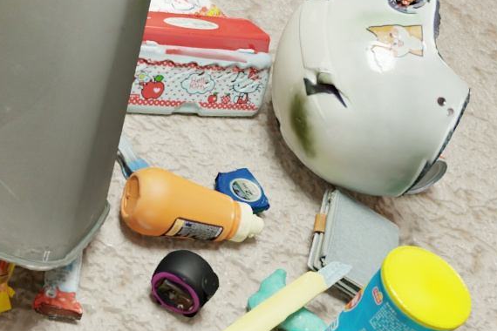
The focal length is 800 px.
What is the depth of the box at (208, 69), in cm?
93.0
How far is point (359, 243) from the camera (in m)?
0.84
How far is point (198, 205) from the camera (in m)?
0.76
